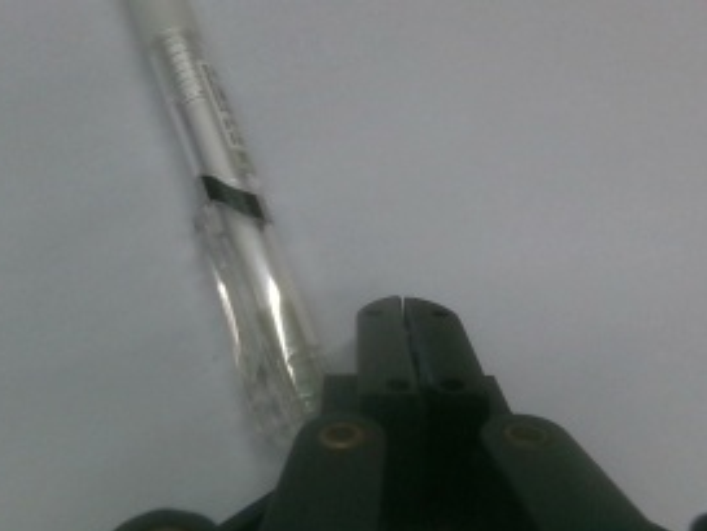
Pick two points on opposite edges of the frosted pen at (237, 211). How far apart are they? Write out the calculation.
Physical size ≈ 1.3 cm
Edges: (197, 223), (262, 204)
Size in the image = sqrt((262 - 197)^2 + (223 - 204)^2) = 68 px
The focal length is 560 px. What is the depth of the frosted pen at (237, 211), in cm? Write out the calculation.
Distance from the camera = focal length * physical size / size in the image = 560 * 1.3 / 68 = 10.7 cm
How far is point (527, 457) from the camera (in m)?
0.07
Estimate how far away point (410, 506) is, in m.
0.08
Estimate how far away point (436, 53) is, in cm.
13.2
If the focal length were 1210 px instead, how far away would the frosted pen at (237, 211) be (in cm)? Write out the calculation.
Distance from the camera = focal length * physical size / size in the image = 1210 * 1.3 / 68 = 23.1 cm
